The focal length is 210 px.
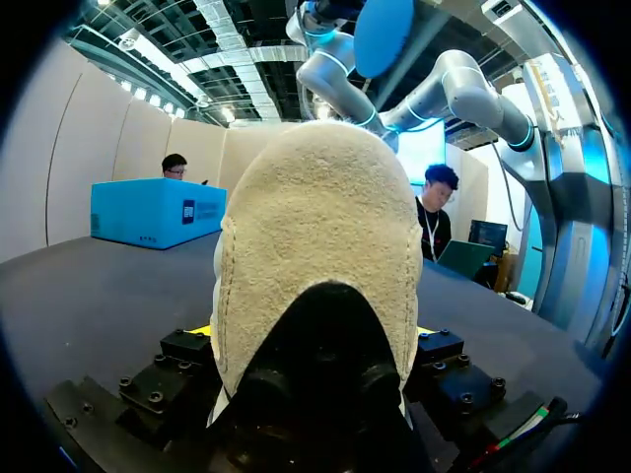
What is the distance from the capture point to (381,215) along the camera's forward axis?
0.248 ft

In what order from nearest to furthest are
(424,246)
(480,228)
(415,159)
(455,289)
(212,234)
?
(455,289) < (212,234) < (424,246) < (415,159) < (480,228)

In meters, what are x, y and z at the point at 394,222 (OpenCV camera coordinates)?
(0.031, -0.007, 0.076)

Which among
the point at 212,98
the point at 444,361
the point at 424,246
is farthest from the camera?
the point at 212,98

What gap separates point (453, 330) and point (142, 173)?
2.478 metres

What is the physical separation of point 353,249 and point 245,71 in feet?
15.618

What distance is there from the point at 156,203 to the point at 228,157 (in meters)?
2.444

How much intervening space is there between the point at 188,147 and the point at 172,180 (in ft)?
7.545

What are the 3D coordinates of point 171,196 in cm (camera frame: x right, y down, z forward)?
(-28.5, -8.9, 34.0)

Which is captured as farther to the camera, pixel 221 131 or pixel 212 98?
pixel 212 98

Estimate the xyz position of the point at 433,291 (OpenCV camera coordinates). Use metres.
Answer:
(0.191, 0.080, 0.288)

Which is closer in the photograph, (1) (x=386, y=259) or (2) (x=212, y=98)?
(1) (x=386, y=259)

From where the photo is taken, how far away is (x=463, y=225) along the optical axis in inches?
83.45

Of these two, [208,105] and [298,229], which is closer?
[298,229]

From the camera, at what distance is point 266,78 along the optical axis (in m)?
3.597

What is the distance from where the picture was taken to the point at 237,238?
7.3 centimetres

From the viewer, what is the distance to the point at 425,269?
42.8 cm

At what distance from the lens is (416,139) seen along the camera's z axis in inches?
60.81

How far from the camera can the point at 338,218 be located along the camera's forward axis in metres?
0.074

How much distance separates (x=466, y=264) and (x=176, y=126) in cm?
293.8

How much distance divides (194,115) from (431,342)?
253.61 inches

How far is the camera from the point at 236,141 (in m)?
2.344

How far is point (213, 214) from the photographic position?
1.905 ft
